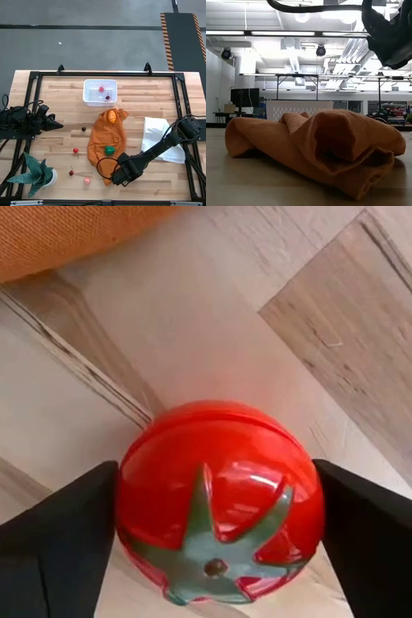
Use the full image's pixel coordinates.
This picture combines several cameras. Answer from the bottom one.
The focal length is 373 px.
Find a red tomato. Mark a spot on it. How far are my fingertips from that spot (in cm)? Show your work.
Where the fingertips would meet: at (220, 475), depth: about 10.9 cm
Red tomato: at (218, 497), depth: about 8.0 cm
Ahead = object depth - fingertip depth = 8.0 - 10.9 = -2.9 cm
Right of the fingertips: about -0.3 cm
Down from the fingertips: about 0.0 cm
Total distance = sqrt(ahead^2 + right^2 + down^2) = sqrt((-2.9)^2 + (-0.3)^2 + 0.0^2) = 2.9 cm
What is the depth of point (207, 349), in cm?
11.2
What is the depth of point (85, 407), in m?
0.12
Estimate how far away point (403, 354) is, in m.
0.12
